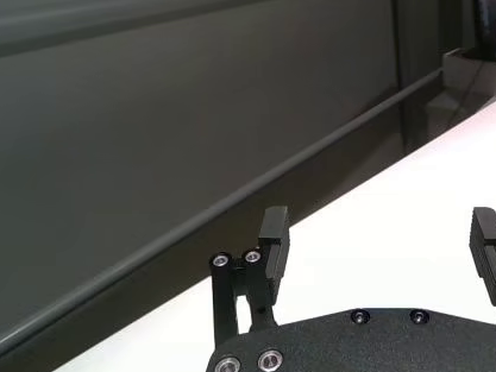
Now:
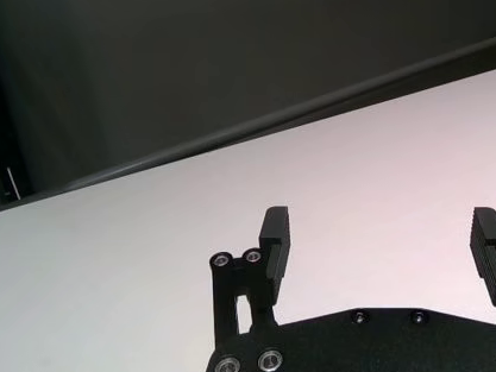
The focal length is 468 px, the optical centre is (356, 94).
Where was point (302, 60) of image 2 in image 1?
[198, 155]
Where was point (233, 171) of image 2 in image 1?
[147, 357]
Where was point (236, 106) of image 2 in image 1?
[130, 220]
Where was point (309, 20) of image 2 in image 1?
[201, 113]
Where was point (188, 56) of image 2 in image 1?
[67, 179]
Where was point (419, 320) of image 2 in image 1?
on the gripper
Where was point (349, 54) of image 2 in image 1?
[247, 138]
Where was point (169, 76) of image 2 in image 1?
[46, 206]
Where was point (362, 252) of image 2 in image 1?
out of view
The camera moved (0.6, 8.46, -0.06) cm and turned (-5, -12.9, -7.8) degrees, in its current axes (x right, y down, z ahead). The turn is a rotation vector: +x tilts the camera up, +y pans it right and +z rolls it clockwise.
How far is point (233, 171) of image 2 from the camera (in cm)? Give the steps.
Match in image 1: (147, 357)
Lens distortion: small
Corrected for the turn = (147, 357) rotated by (5, 12.9, 7.8) degrees = (242, 269)
Parallax in y = 269 − 171 = 98 px
Pixels from centre = 269 − 94 = 175 px
Depth = (focal length × move down − pixels from centre × move ahead) ÷ parallax = (468 × 8.46 − 175 × (-0.06)) ÷ 98 = (3959.28 − (-10.5)) ÷ 98 = 3969.78 ÷ 98 = 40.5 cm
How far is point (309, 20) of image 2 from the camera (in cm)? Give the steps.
Match in image 1: (201, 113)
Lens distortion: small
Corrected for the turn = (201, 113) rotated by (5, 12.9, 7.8) degrees = (313, 59)
Parallax in y = 59 − 20 = 39 px
Pixels from centre = 59 − 94 = -35 px
Depth = (focal length × move down − pixels from centre × move ahead) ÷ parallax = (468 × 8.46 − (-35) × (-0.06)) ÷ 39 = (3959.28 − 2.1) ÷ 39 = 3957.18 ÷ 39 = 101.5 cm
